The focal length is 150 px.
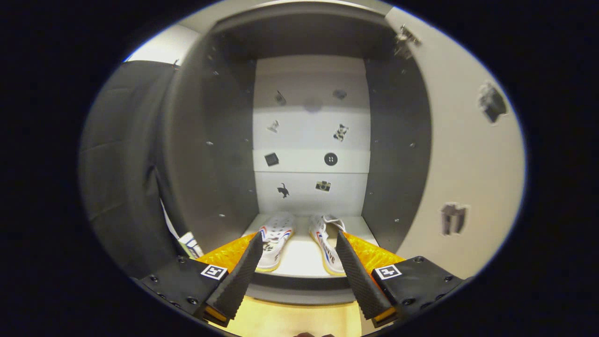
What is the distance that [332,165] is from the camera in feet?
1.37

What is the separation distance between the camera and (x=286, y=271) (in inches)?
8.63

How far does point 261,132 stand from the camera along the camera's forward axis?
0.41m

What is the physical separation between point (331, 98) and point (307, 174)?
0.26 metres

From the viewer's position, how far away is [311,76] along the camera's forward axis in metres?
0.36

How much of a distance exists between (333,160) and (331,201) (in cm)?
14.2

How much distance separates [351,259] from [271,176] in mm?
370

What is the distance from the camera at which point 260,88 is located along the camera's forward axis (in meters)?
0.37

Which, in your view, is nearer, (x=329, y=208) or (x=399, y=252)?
(x=399, y=252)

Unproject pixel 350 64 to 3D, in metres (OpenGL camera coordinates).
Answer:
(0.148, 0.382, -0.341)

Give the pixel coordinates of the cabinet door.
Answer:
(468, 164)

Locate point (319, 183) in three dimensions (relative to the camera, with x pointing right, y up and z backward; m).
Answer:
(0.046, -0.043, -0.434)

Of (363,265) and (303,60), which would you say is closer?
(363,265)

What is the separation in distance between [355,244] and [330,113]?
1.222ft

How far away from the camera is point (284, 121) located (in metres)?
0.40

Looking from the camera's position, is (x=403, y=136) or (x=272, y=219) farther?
(x=272, y=219)

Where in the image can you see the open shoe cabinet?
[206,155]

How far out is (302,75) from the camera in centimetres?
36.2

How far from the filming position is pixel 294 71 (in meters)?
0.36
